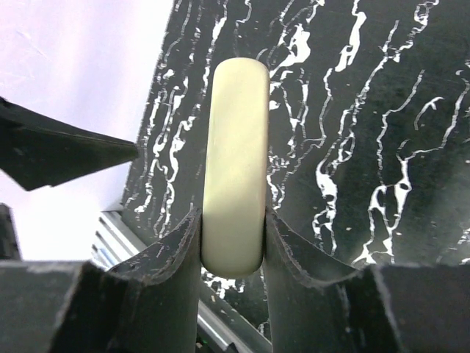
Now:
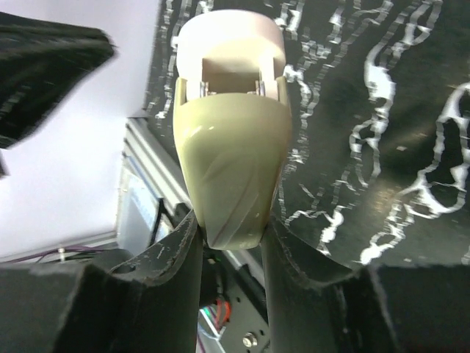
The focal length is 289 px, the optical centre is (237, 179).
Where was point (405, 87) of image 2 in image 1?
[343, 187]
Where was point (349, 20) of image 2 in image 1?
[301, 144]
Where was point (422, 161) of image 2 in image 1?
[363, 237]
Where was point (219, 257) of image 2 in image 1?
[205, 340]
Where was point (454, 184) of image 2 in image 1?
[387, 252]
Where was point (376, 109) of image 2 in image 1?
[327, 202]
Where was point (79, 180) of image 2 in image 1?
hidden
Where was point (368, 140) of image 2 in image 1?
[325, 224]
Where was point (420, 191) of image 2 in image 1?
[367, 258]
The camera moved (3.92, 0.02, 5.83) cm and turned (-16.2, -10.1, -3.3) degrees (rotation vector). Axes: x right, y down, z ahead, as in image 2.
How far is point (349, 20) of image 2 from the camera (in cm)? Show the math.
Same point in image 1: (301, 144)
Lens distortion: small
With the camera's turn undone = (301, 144) rotated by (16.2, 10.1, 3.3) degrees = (370, 57)
Parallax in y = 57 − 20 = 37 px
Pixels from centre = 57 − 179 = -122 px
Depth = (focal length × move down − pixels from centre × move ahead) / parallax = (289 × 0.02 − (-122) × 5.83) / 37 = (5.78 − (-711.26)) / 37 = 717.04 / 37 = 19.4 cm
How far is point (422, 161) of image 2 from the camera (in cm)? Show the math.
Same point in image 1: (363, 237)
Lens distortion: small
With the camera's turn undone = (363, 237) rotated by (16.2, 10.1, 3.3) degrees = (424, 165)
Parallax in y = 165 − 161 = 4 px, too small to triangulate
Depth ≈ 16.8 cm
